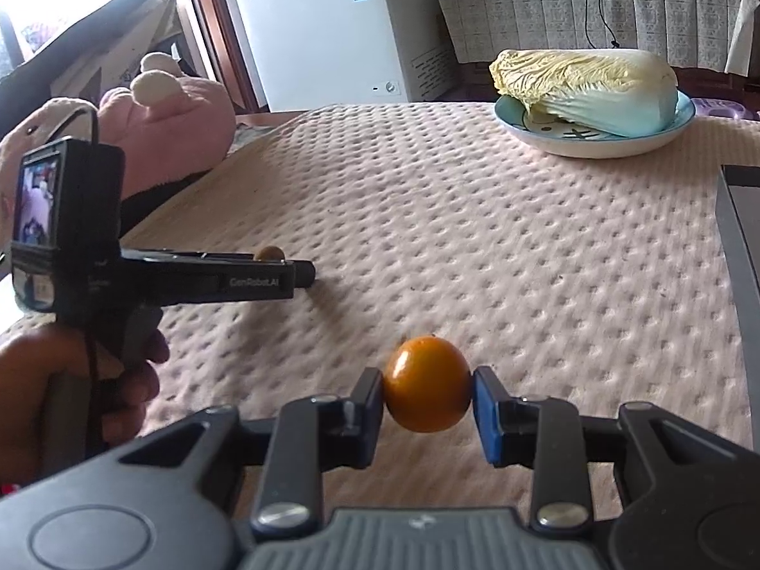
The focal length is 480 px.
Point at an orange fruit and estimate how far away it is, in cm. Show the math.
Position in the image: (425, 384)
Edge pixels: (427, 336), (427, 432)
Span in pixels = 432 - 336 = 96 px
Physical span ≈ 2.7 cm
Depth = focal length * physical span / span in pixels = 480 * 2.7 / 96 = 13.5 cm
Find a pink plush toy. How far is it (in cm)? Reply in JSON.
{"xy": [172, 126], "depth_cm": 49.3}
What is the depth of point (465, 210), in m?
0.376
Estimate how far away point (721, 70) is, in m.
1.358
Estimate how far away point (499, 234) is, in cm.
34.2
